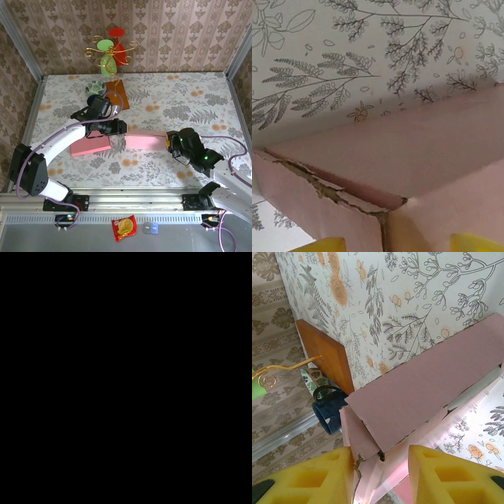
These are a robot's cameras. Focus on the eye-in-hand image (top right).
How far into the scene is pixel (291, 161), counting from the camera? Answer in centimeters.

Roughly 16.9 centimeters

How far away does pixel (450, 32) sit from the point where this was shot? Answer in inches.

Roughly 10.9 inches

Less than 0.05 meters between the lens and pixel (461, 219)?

No

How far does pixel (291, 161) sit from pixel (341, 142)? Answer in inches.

Roughly 1.2 inches

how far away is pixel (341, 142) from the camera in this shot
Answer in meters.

Roughly 0.189 meters

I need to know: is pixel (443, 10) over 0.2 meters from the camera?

Yes

